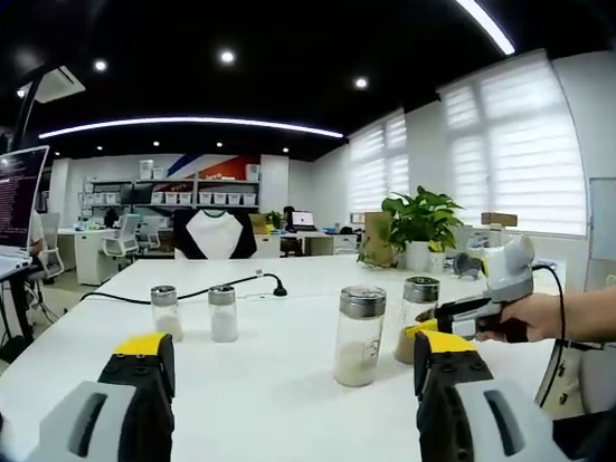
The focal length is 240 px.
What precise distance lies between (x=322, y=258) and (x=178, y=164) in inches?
196.59

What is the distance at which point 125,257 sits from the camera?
2772mm

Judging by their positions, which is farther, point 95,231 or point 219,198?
point 219,198

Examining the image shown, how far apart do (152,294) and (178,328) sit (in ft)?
0.233

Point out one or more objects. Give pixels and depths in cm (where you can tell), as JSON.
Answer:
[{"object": "counter", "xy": [266, 403], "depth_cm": 20.5}, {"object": "potted plant", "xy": [420, 227], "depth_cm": 87.0}, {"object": "monitor", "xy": [10, 195]}, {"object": "held bottle", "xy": [414, 320], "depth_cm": 27.8}, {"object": "black cable", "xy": [198, 294]}]

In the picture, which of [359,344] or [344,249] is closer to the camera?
[359,344]

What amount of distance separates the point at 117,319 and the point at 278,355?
333 millimetres

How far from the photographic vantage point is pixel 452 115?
217.0 cm

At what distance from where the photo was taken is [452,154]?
2262 mm

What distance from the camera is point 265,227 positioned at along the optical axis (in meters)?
3.044

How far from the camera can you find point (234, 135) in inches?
185.25

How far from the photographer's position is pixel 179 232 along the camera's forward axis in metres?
1.048

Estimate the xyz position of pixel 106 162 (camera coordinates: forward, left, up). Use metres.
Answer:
(3.935, 4.829, 1.688)

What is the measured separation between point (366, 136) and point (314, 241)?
2.081 meters

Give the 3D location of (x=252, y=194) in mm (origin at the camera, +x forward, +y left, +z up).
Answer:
(5073, 1235, 809)

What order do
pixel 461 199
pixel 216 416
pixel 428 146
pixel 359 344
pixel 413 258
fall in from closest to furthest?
pixel 216 416
pixel 359 344
pixel 413 258
pixel 461 199
pixel 428 146

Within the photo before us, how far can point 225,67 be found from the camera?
2344 mm

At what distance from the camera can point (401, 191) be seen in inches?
122.99
